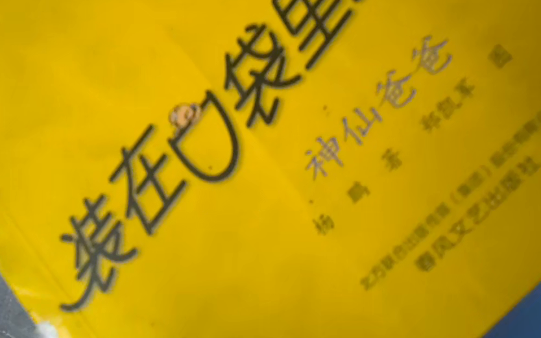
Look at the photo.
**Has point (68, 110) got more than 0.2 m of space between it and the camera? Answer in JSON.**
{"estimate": false}

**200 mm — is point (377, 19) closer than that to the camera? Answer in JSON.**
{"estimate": true}

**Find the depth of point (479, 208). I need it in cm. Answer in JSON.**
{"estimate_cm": 7.9}

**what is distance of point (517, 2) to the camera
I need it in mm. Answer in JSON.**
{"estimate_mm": 84}

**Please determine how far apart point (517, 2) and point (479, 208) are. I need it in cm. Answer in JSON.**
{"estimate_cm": 3.7}

